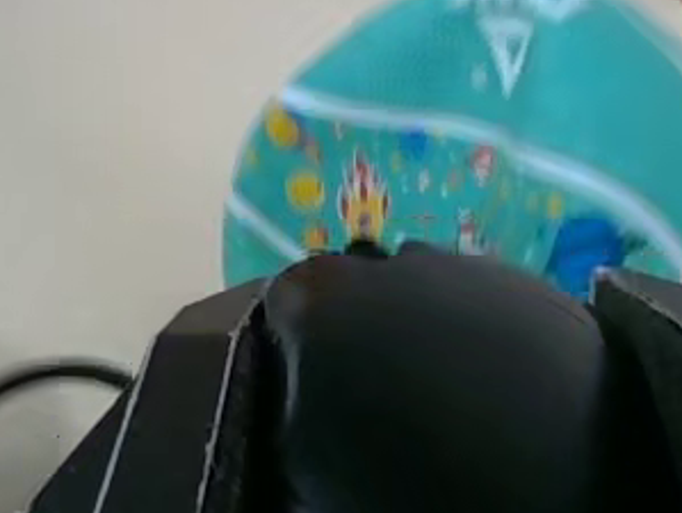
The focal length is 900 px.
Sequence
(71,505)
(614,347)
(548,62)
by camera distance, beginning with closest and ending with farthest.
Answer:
(71,505), (614,347), (548,62)

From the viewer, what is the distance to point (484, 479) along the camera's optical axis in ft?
0.22

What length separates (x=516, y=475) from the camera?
6.9cm

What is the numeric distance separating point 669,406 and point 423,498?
0.073 feet

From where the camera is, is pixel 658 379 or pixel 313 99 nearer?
pixel 658 379

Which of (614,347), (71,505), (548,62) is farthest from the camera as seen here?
(548,62)

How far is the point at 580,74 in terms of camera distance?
0.801 ft

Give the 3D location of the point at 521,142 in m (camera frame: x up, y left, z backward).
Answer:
(0.032, -0.051, -0.251)

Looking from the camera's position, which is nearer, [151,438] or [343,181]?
[151,438]

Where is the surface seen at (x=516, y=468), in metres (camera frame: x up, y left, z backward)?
(-0.016, -0.014, -0.069)

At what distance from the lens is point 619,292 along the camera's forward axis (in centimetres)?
8.5

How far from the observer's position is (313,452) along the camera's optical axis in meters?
0.07

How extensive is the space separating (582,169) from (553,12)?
5.0 centimetres

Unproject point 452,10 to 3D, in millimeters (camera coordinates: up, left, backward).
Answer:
(76, -35, -274)

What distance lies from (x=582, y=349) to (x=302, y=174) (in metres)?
0.23

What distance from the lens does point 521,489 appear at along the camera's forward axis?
68 mm

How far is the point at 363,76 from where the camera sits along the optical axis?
291 millimetres

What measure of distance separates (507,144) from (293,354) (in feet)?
0.66

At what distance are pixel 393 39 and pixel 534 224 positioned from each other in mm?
85

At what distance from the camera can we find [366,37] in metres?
0.29

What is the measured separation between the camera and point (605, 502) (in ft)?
0.23

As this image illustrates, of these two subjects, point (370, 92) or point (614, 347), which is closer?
point (614, 347)
